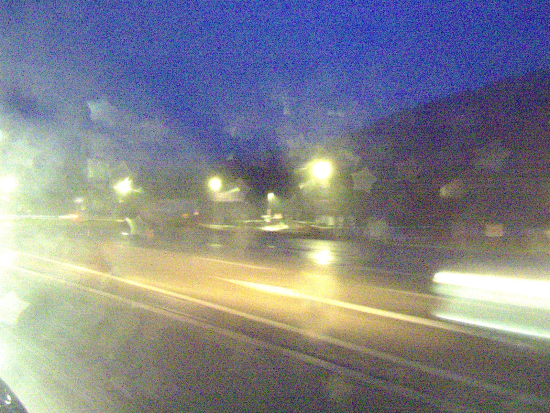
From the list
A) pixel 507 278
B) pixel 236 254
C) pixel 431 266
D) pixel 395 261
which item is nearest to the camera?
pixel 507 278

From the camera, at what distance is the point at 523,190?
46.2 metres

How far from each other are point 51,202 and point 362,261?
149ft

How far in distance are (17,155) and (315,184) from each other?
59533 millimetres

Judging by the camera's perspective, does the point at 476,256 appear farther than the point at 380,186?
No

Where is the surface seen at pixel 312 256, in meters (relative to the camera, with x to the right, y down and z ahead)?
(1.07, 1.41, 9.92)

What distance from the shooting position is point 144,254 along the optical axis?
11192mm

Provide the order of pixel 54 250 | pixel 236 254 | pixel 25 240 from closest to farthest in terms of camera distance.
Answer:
pixel 236 254 → pixel 54 250 → pixel 25 240

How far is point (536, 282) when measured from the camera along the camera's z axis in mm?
6586

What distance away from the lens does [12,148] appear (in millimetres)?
3420

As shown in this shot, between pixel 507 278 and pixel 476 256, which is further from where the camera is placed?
pixel 476 256

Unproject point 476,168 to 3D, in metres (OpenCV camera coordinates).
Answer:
(42.71, -7.85, 74.70)

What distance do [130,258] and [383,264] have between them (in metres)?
7.35

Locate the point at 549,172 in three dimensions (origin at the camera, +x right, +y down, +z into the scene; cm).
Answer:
(3238, -387, 4195)

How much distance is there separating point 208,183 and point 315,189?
41161 millimetres

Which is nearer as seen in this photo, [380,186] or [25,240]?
[25,240]

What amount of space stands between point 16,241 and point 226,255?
45.3 feet

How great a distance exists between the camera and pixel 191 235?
1898cm

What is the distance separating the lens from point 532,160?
148 ft

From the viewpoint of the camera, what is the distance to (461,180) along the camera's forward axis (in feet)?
254

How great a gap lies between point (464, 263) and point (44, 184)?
155 ft

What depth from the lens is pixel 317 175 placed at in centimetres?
6153

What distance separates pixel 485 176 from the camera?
7487 cm
